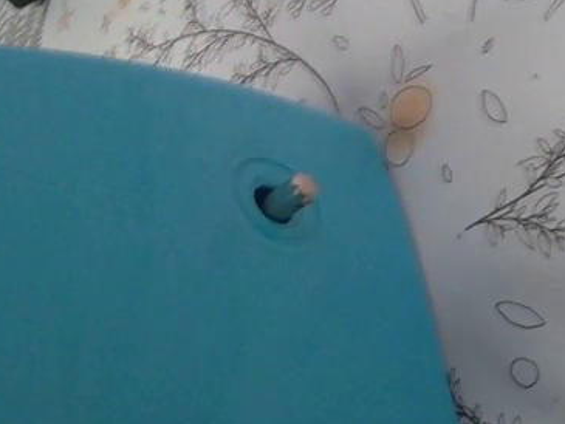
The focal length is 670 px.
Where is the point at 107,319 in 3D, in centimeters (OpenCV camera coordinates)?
(-2.5, 1.6, 10.4)

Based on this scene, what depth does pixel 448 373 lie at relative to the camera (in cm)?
13.4

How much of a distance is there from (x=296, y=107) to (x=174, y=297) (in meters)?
0.059

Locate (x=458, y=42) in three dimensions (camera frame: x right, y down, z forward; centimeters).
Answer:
(4.1, -3.9, 15.1)

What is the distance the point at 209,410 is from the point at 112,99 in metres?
0.057

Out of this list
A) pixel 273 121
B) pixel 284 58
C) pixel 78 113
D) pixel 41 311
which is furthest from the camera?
pixel 284 58

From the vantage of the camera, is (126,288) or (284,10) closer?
(126,288)

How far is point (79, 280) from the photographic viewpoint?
0.105 metres

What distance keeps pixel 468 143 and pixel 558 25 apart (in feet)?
0.101

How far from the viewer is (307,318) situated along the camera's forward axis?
0.122m

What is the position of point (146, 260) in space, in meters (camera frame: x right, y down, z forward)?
(-0.021, 0.008, 0.112)

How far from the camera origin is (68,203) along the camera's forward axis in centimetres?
11.0

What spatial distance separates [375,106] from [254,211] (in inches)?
2.21

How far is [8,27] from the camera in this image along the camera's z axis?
0.404 meters

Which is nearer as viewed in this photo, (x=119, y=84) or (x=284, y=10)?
(x=119, y=84)

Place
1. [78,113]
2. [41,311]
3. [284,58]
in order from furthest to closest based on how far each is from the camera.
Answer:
[284,58], [78,113], [41,311]

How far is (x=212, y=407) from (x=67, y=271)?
0.096 feet

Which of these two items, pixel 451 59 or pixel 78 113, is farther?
pixel 451 59

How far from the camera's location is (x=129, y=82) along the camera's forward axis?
0.129 meters

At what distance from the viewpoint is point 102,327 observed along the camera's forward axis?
0.103 m

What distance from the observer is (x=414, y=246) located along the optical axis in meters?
0.148

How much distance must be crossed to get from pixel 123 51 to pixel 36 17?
109 millimetres

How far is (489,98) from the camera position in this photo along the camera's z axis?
0.461ft
